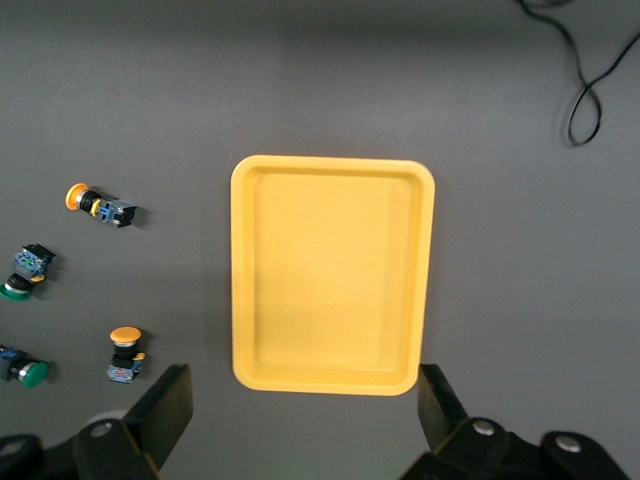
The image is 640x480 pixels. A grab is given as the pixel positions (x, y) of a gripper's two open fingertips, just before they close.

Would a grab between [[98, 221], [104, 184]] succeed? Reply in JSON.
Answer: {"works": true}

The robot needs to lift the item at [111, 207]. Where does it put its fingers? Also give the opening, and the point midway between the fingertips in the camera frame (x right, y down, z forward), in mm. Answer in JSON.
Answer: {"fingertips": [[102, 226], [110, 185]], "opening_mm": 61, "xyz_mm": [-304, -49, 539]}

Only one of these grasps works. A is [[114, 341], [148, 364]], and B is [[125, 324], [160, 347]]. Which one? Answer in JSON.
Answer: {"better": "A", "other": "slips"}

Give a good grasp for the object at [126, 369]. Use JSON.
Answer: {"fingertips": [[113, 349], [150, 356]]}

